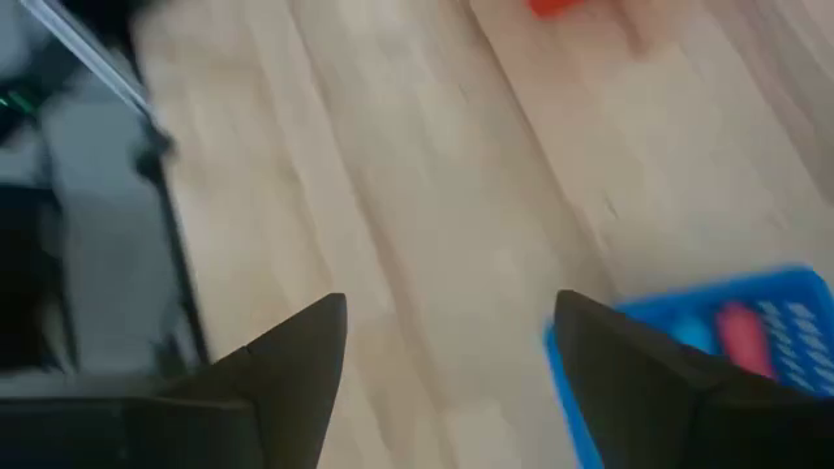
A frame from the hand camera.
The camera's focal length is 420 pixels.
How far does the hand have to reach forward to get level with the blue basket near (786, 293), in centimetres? 6.8
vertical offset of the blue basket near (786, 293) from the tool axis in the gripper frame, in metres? 0.032 down
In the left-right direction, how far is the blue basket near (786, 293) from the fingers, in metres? 0.154 to the right
